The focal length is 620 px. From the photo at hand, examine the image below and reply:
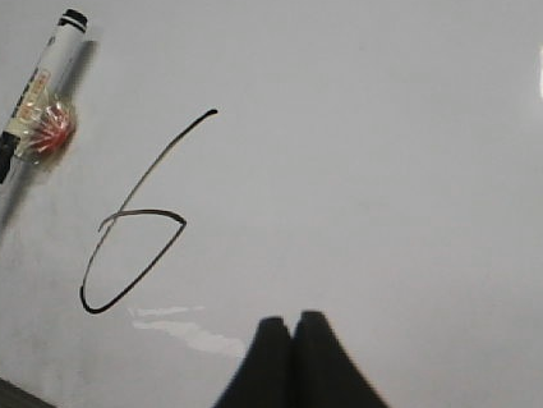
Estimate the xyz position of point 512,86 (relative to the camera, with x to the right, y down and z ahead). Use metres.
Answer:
(0.100, -0.049, 0.255)

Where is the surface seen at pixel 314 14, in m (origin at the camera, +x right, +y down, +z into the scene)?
(0.022, -0.096, 0.317)

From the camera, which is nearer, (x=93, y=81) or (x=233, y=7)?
(x=233, y=7)

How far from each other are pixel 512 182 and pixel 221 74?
0.538ft

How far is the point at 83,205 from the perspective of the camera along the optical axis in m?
0.35

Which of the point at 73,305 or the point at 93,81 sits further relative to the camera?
the point at 93,81

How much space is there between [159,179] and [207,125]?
0.04 metres

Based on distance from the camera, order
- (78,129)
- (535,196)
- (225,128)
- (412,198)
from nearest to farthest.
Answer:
1. (535,196)
2. (412,198)
3. (225,128)
4. (78,129)

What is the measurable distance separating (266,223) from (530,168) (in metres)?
0.12

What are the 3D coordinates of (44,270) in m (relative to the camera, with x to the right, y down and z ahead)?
(-0.126, 0.037, 0.353)

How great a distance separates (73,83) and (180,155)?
107mm

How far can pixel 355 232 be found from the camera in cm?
26.8

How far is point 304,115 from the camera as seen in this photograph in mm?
300

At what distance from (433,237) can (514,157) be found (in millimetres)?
44

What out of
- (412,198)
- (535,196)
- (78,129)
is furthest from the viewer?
(78,129)

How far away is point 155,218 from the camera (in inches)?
12.81

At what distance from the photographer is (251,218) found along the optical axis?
29.7cm

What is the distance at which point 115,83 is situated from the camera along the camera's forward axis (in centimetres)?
37.3

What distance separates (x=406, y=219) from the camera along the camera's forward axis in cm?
25.9

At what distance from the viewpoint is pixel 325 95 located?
29.8 centimetres

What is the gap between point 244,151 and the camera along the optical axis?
12.25 inches

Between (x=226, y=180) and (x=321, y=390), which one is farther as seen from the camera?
(x=226, y=180)

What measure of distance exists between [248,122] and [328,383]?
9.39 inches
